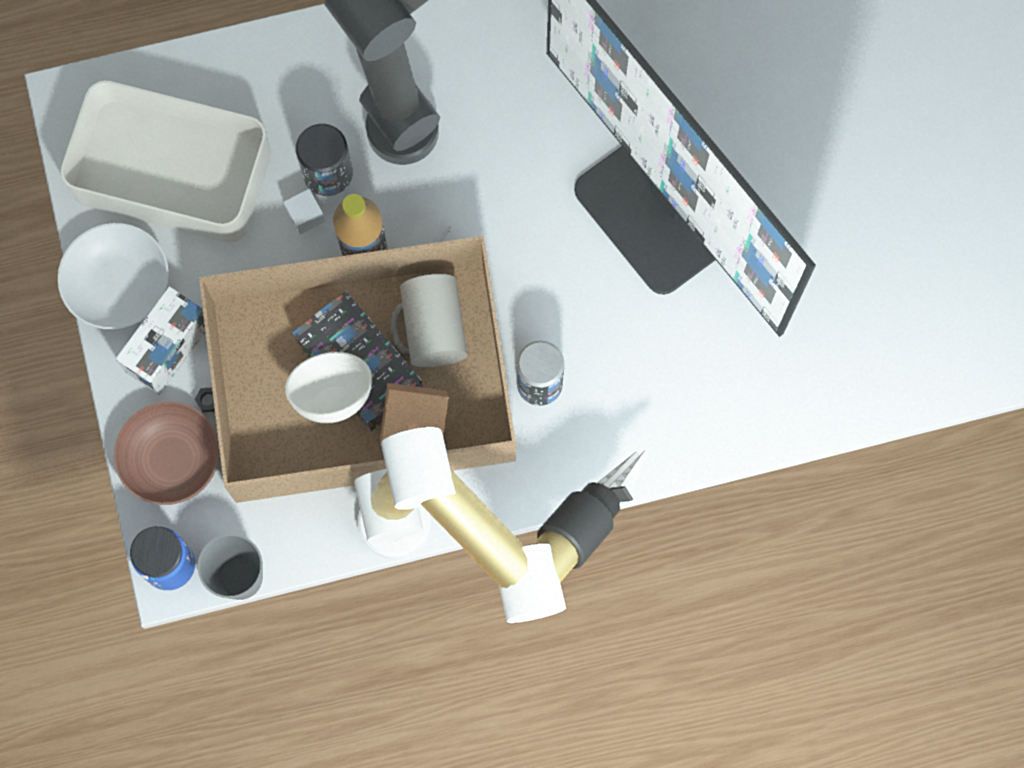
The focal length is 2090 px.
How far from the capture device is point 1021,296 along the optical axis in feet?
9.90

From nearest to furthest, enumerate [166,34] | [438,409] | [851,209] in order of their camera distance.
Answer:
[438,409]
[851,209]
[166,34]

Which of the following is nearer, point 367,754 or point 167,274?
point 167,274

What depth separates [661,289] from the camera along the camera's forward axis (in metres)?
3.01

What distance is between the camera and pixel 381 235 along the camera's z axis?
2.93 meters

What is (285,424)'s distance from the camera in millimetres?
2974

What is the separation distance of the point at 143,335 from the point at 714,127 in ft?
2.91

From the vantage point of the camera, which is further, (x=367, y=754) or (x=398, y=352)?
(x=367, y=754)

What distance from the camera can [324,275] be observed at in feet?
9.74

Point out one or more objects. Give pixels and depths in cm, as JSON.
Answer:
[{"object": "bottle", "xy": [359, 226], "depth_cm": 286.3}, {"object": "nut", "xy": [200, 397], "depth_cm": 297.1}]

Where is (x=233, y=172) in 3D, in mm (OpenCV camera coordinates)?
(-408, -310, 3065)

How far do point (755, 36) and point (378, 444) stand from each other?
0.83 metres

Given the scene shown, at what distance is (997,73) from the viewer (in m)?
3.10

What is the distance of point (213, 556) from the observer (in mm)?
2865

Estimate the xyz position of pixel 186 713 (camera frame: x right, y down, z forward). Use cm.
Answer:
(-55.7, 56.4, 357.5)

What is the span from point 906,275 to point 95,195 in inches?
46.16

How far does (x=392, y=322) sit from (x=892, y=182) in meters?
0.76

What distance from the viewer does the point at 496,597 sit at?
3.62 meters
